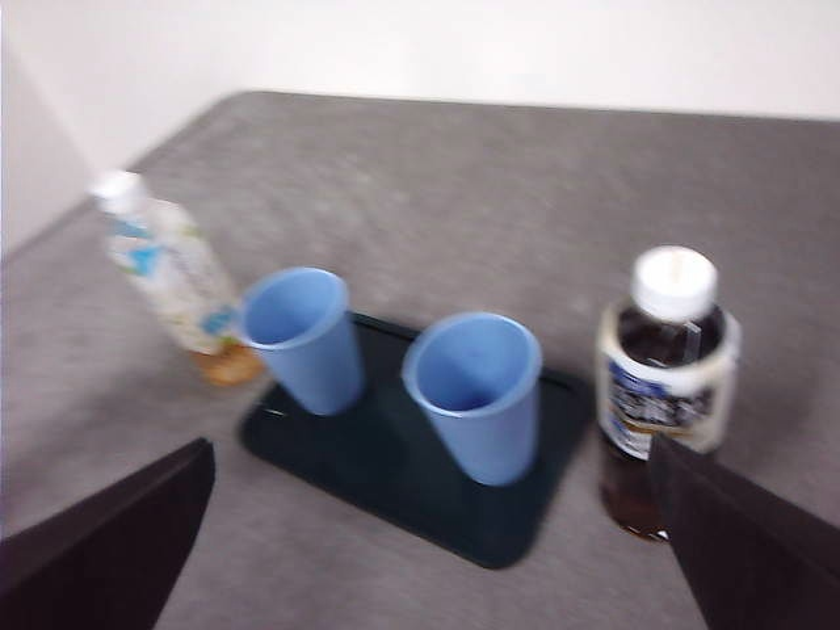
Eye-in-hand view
dark bottle (x, y) = 663,395
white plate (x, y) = Not in the image.
Euclidean distance to the tray located at 395,474 from fingertips = 33.4 centimeters.
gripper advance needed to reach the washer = No washer visible.
